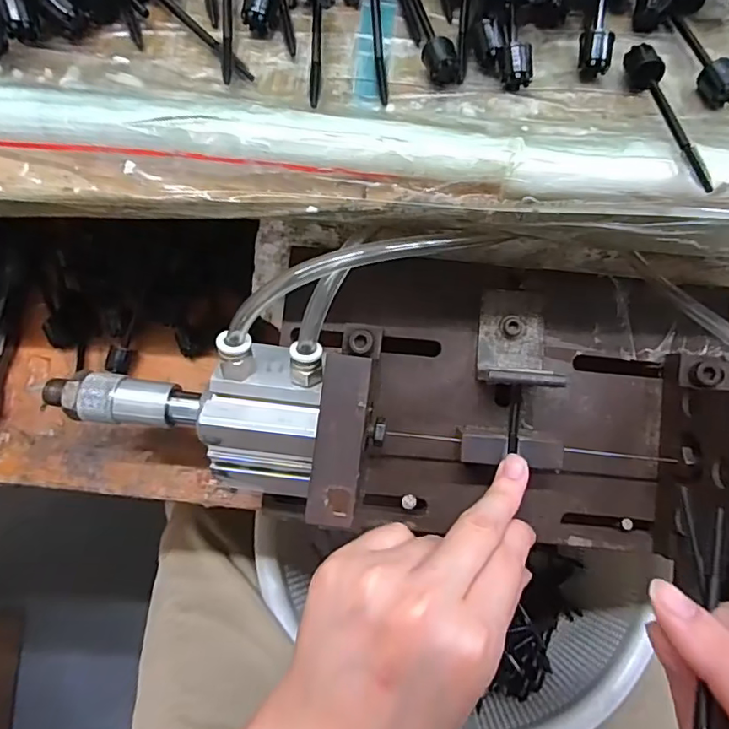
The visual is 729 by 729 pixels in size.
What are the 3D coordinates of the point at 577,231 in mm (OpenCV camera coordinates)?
(91, -57, 219)

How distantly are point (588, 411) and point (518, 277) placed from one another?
8.2 cm

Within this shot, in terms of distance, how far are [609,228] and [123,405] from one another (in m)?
0.234

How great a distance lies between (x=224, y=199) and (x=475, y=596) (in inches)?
7.07

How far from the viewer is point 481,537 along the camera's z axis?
21.3 centimetres

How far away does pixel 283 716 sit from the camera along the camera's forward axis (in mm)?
203

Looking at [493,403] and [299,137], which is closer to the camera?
[299,137]

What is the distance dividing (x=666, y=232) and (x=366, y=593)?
185mm

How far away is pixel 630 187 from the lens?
0.202m

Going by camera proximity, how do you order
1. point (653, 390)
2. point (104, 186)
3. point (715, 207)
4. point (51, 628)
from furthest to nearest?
point (51, 628)
point (653, 390)
point (104, 186)
point (715, 207)

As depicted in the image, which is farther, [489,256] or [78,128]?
[489,256]

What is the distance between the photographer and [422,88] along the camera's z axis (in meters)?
0.236

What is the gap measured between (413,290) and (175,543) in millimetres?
356

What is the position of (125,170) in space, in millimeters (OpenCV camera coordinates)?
(-96, -79, 222)

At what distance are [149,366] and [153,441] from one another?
49 mm

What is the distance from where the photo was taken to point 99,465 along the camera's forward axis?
1.092 ft

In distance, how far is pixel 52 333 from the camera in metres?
0.347

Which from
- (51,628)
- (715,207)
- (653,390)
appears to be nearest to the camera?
(715,207)

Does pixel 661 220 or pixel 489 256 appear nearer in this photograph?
pixel 661 220

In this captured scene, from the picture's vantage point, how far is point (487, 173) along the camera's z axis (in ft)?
0.669

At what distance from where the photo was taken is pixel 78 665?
3.107ft

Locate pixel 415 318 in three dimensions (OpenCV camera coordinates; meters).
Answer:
(0.029, -0.026, 0.294)

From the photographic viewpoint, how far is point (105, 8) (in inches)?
9.77
